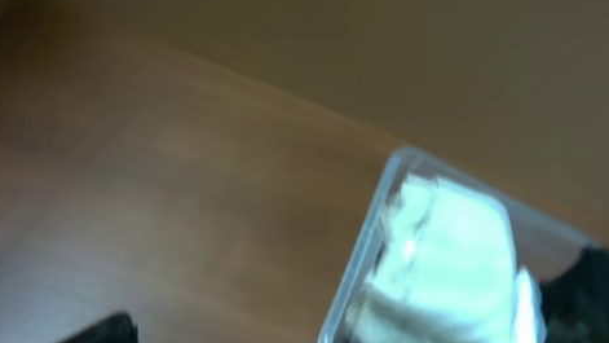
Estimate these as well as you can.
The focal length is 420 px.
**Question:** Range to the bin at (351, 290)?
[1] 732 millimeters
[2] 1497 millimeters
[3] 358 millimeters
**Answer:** [3]

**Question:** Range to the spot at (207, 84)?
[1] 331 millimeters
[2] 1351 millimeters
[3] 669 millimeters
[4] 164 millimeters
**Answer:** [3]

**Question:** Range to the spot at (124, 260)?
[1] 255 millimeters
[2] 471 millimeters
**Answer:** [2]

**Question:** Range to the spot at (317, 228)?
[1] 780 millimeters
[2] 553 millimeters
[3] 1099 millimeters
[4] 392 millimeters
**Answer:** [2]

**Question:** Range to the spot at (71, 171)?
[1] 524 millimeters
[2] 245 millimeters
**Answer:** [1]

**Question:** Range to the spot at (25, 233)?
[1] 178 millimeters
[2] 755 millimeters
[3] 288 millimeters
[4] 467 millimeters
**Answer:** [4]

